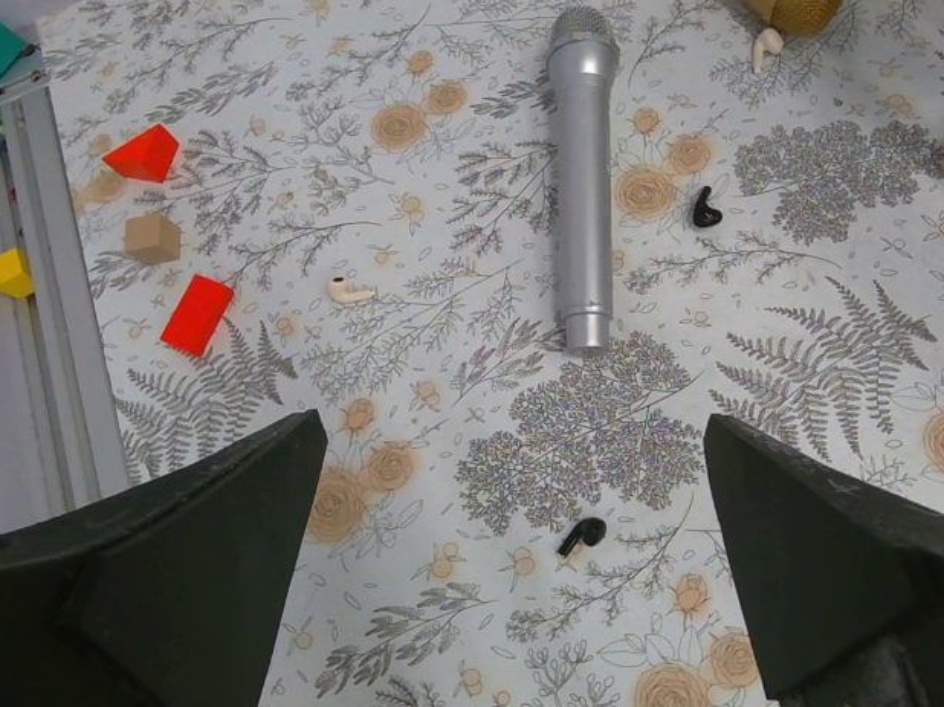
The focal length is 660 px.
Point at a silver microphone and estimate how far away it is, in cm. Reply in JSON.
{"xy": [585, 51], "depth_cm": 41.8}
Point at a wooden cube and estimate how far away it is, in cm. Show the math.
Position in the image: (153, 234)
Edges: (152, 214), (152, 263)
Size in the image = 263 - 214 = 49 px
Physical size ≈ 3.3 cm
Depth = focal length * physical size / size in the image = 660 * 3.3 / 49 = 44.4 cm
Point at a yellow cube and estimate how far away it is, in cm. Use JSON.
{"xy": [5, 267], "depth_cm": 49.2}
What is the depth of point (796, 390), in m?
0.39
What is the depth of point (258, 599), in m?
0.12
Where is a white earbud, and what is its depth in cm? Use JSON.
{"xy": [342, 293], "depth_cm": 42.8}
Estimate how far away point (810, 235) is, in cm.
41.1
